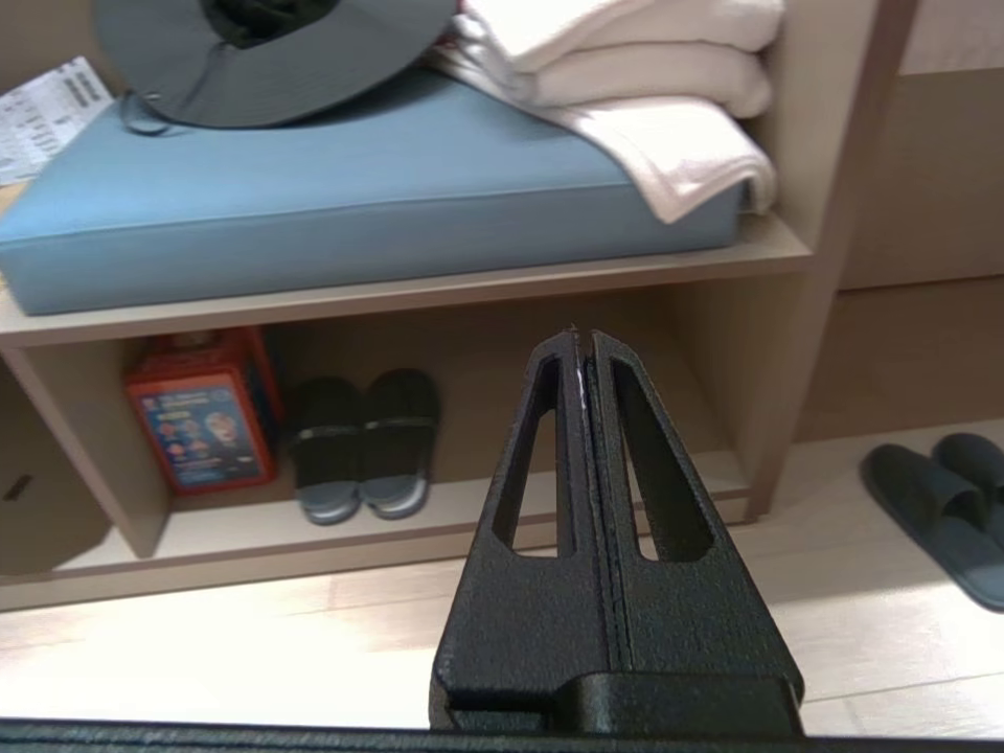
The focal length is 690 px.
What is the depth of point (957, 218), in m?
1.28
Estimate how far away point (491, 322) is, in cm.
120.8
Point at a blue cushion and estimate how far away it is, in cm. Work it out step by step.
Pixel: (425, 184)
Opposite edges: (3, 215), (606, 155)
Apparent size = sqrt((606 - 3)^2 + (215 - 155)^2) = 606 px
Real size: about 56.4 cm
Depth = focal length * real size / apparent size = 690 * 56.4 / 606 = 64.2 cm
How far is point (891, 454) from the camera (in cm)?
100.6
